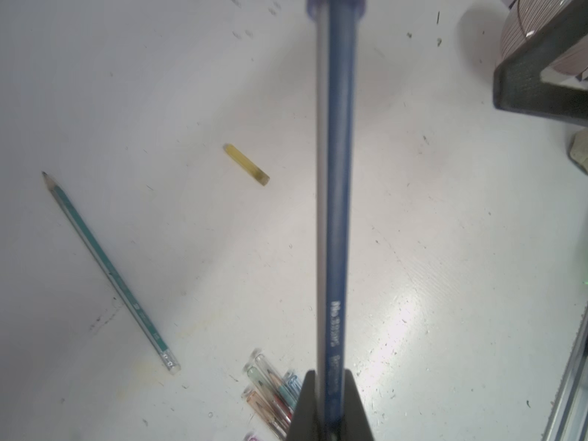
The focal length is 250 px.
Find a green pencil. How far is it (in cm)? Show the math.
Location: (72, 215)
Edges: (44, 172), (177, 371)
Apparent size = sqrt((177 - 44)^2 + (371 - 172)^2) = 239 px
Actual size: about 19.1 cm
Depth = focal length * actual size / apparent size = 250 * 19.1 / 239 = 20.0 cm
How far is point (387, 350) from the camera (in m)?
0.246
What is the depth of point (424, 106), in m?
0.307
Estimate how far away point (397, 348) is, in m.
0.248
